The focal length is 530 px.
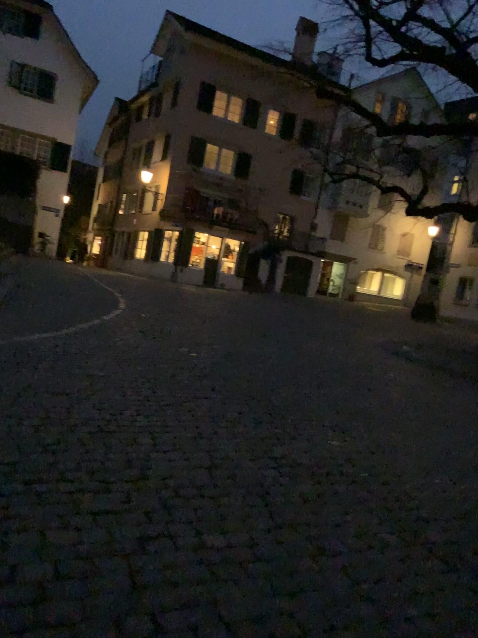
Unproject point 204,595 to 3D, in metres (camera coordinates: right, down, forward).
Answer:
(-0.13, 1.10, 2.05)

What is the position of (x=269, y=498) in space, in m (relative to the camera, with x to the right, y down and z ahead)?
(0.18, 1.08, 3.05)

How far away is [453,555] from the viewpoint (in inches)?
108

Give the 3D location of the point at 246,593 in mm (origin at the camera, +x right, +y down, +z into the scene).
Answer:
(33, 1127, 2113)

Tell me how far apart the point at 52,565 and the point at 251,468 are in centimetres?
163

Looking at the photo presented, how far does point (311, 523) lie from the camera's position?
2840 millimetres

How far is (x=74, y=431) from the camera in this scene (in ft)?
11.6

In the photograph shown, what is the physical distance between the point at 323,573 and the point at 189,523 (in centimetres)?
68

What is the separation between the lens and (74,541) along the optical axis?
88.7 inches

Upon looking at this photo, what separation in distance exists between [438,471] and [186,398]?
2231 mm

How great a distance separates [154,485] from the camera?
9.63ft

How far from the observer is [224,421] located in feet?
14.5

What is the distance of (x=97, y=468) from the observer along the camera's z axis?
9.91 feet

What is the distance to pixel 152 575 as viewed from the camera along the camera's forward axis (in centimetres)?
213

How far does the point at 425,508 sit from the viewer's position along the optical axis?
3336 mm
